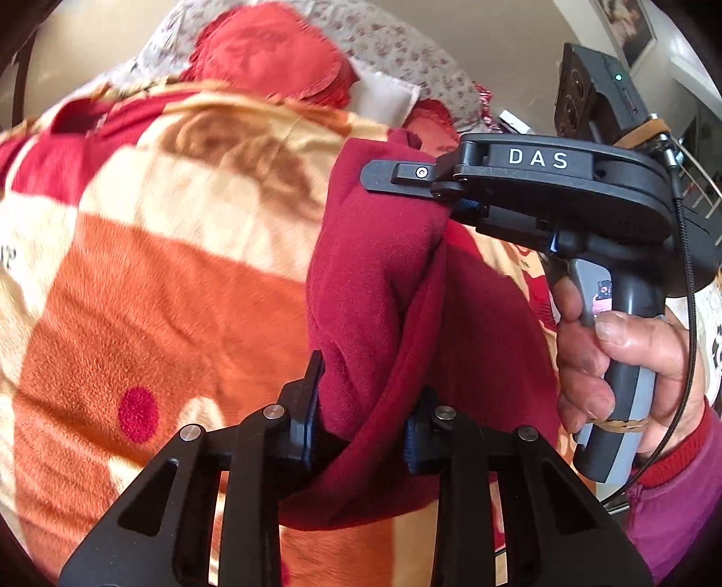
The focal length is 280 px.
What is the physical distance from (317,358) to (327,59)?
2.054 feet

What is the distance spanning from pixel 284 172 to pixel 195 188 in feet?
0.436

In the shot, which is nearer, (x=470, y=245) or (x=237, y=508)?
(x=237, y=508)

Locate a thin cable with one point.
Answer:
[688, 270]

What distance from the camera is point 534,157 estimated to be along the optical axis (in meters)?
0.063

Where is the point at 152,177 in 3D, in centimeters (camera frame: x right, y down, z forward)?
(-15.4, -8.9, 15.3)

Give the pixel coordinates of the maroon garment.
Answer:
(374, 280)

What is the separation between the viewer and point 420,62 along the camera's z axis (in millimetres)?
634

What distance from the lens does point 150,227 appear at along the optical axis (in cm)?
14.8

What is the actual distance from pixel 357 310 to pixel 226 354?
11.0 centimetres

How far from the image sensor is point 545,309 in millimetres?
594

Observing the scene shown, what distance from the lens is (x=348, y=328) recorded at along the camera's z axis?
3.82 inches

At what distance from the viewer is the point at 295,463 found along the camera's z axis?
6.6 centimetres

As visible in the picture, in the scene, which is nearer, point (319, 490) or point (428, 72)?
point (319, 490)

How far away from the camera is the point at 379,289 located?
0.100 meters

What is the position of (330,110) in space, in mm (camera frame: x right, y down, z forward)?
(-46, -325, 411)

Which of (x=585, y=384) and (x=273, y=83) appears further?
(x=273, y=83)

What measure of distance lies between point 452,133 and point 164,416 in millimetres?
1022

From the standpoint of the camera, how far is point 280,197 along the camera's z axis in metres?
0.221
